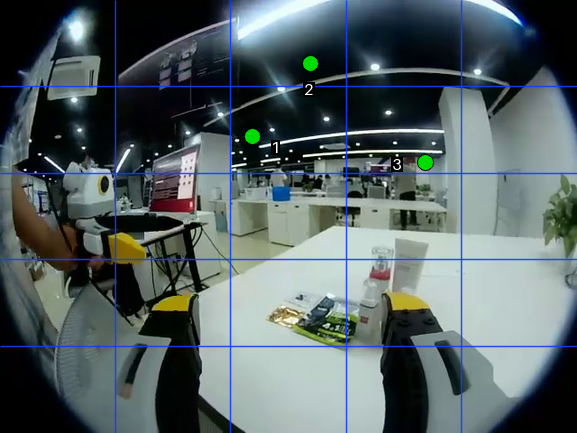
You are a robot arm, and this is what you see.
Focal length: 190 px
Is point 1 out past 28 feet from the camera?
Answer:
no
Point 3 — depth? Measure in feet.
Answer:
It's about 15.8 feet away.
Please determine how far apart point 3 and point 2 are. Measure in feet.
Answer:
Roughly 16.0 feet in a straight line.
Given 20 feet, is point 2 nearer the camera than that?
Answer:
yes
